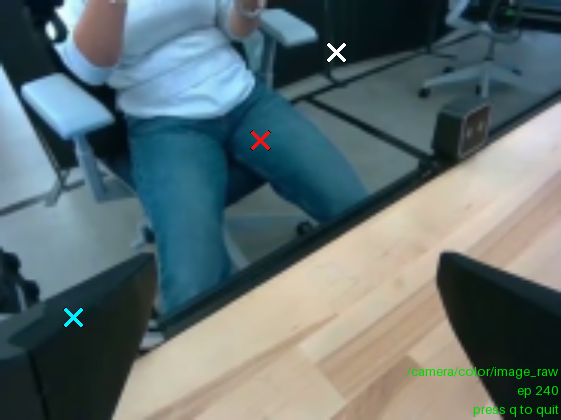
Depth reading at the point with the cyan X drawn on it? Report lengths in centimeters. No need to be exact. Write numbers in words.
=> seven centimetres
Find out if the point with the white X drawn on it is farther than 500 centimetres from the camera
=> no
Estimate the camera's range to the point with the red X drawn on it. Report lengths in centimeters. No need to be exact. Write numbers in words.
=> sixty-six centimetres
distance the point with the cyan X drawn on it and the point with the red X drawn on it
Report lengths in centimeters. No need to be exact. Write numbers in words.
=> sixty-one centimetres
